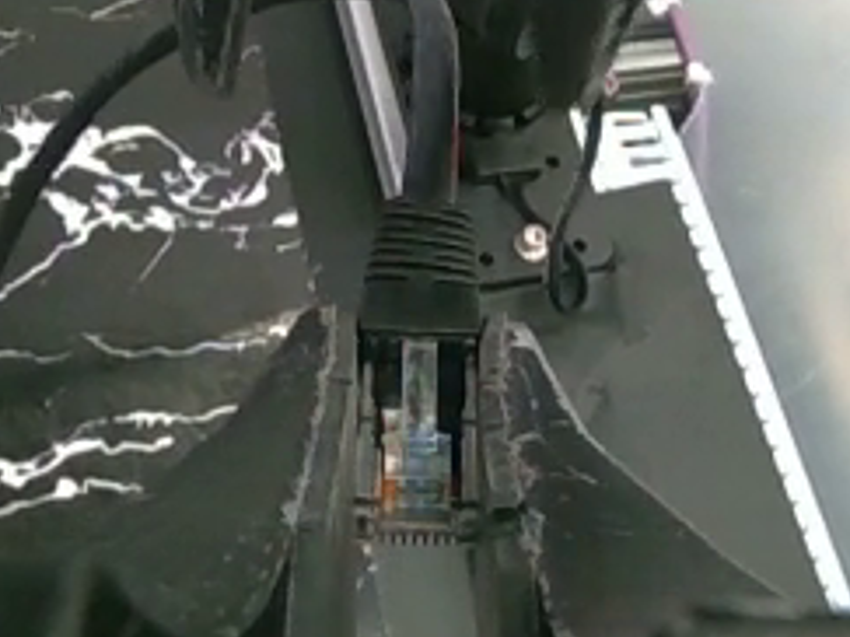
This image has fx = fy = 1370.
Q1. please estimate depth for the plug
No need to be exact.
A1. 141 millimetres

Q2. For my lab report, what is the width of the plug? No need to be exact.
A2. 11 millimetres

